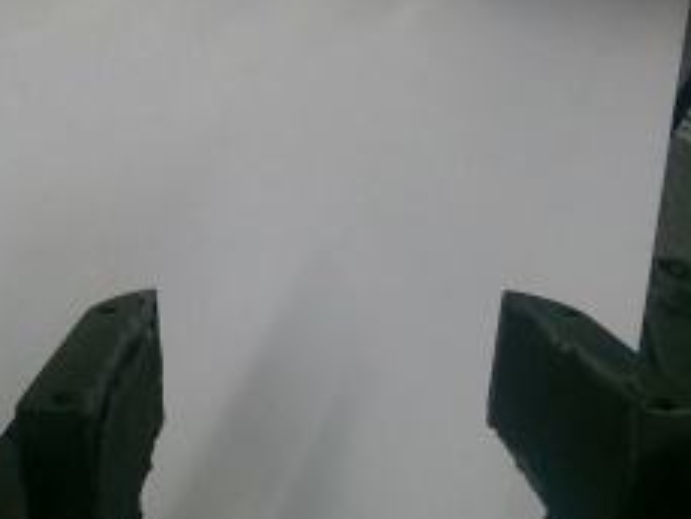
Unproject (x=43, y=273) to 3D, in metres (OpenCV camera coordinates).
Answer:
(-0.091, 0.004, 0.189)

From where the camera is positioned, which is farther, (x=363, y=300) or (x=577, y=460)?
(x=363, y=300)

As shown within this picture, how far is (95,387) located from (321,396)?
123 millimetres

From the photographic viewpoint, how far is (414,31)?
29.0 cm

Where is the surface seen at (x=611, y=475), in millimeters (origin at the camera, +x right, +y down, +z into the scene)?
(30, 24, 76)

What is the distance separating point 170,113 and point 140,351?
0.165 meters

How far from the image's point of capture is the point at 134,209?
0.209 metres

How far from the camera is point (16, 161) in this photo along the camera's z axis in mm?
207

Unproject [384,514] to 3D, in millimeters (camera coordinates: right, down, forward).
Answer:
(10, 69, 176)

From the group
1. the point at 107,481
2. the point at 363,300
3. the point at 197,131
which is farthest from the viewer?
the point at 197,131

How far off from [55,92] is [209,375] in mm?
121

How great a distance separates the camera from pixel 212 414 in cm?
17.8

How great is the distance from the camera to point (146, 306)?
0.097 metres

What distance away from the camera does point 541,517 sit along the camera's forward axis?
0.612 feet

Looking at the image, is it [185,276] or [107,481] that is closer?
[107,481]

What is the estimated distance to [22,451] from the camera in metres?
0.066

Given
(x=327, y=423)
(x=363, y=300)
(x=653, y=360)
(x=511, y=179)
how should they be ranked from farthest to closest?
(x=653, y=360)
(x=511, y=179)
(x=363, y=300)
(x=327, y=423)

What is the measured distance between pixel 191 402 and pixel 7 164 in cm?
10.2

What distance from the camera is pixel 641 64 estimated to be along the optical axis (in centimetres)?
31.3

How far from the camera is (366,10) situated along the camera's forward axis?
11.43 inches

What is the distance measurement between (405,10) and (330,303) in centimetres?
15.4

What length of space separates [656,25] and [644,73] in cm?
3.9

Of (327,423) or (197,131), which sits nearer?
(327,423)
